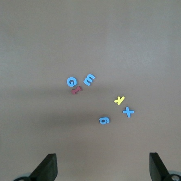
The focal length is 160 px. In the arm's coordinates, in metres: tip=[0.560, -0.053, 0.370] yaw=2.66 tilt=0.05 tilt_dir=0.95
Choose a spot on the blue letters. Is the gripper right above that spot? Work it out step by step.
Blue letters: pixel (103, 120)
Where the gripper would land: (110, 97)
Offset right in the image ≈ -0.023 m
Offset up in the image ≈ -0.081 m
Image right, in the arm's axes = (cos(yaw), sin(yaw)) = (cos(2.66), sin(2.66)) = (-0.886, 0.463)
Image up, in the arm's axes = (-sin(yaw), cos(yaw)) = (-0.463, -0.886)
Move = offset right × image right + offset up × image up = -0.023 × (-0.886, 0.463) + (-0.081) × (-0.463, -0.886) = (0.058, 0.061) m
Target = tip + move = (0.560, -0.053) + (0.058, 0.061) = (0.618, 0.008) m
Length of the move = √(0.058² + 0.061²) = 0.084 m
Lined up (within 0.02 m)? 0.084 ≥ 0.02, so no
